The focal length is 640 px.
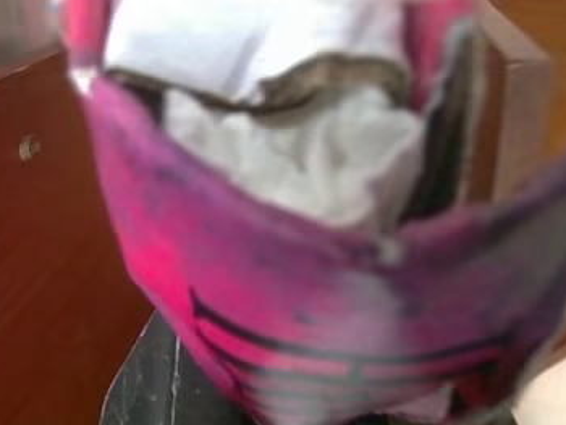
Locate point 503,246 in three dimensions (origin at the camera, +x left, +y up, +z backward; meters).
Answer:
(-0.017, -0.003, -0.051)

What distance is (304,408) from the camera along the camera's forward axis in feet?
0.200

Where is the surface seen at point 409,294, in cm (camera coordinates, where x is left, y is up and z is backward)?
(-1.0, -0.7, -5.3)

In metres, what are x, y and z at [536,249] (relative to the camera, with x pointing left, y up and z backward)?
(-0.020, -0.003, -0.052)

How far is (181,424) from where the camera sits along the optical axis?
6.4cm

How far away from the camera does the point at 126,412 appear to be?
0.066m

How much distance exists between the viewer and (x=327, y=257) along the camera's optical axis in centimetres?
5.2

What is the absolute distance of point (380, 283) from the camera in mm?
52

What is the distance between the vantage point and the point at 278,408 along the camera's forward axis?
6.2 cm

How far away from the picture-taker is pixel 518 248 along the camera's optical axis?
5.2 cm

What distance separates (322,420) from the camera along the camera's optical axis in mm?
62

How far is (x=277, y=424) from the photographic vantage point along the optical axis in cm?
6.5
